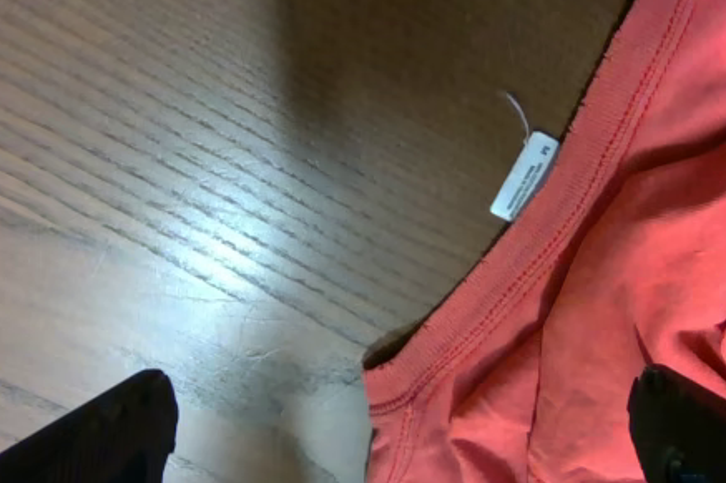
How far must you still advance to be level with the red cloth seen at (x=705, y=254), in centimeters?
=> 7.7 centimeters
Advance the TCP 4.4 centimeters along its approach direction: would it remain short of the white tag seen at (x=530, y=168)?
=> yes
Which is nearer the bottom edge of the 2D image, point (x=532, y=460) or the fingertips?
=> point (x=532, y=460)
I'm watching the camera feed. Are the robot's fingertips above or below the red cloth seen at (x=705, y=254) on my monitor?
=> below
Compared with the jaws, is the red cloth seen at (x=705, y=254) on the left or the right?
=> right
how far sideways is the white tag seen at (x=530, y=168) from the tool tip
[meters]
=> 0.044 meters to the right
